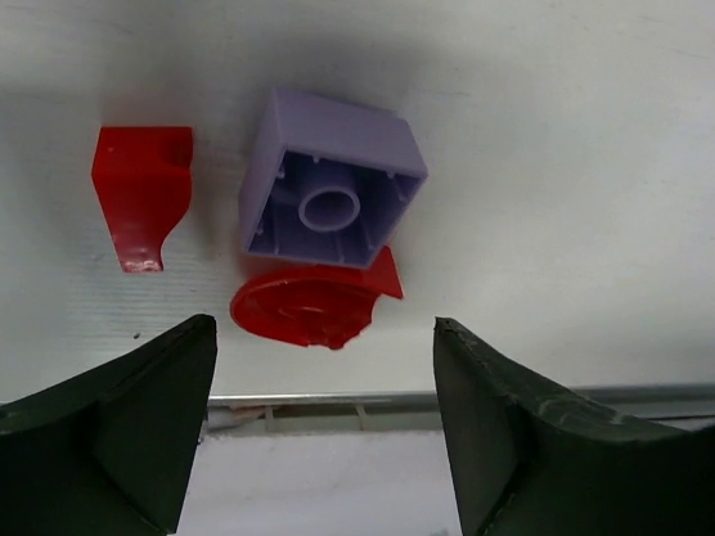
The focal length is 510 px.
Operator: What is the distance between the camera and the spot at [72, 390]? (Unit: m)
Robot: 0.087 meters
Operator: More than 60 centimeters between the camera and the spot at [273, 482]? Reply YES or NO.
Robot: NO
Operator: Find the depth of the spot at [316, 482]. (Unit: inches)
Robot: 12.6 inches
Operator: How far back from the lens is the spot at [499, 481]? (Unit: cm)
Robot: 8.6 centimeters
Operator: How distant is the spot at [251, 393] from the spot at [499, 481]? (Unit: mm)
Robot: 150 millimeters
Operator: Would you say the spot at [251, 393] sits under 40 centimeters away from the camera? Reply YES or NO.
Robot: YES
